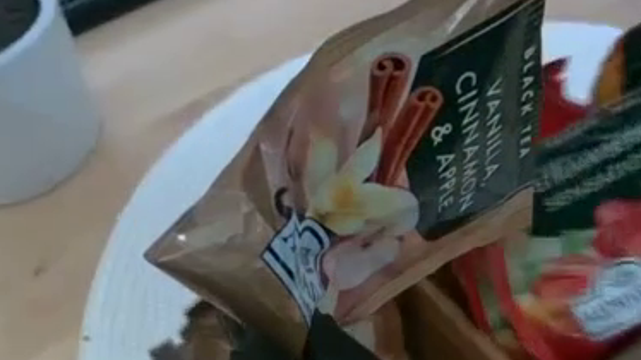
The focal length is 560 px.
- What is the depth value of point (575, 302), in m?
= 0.161
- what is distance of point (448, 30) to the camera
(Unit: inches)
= 4.3
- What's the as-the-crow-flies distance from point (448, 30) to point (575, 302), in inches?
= 3.6
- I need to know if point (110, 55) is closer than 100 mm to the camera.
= No.
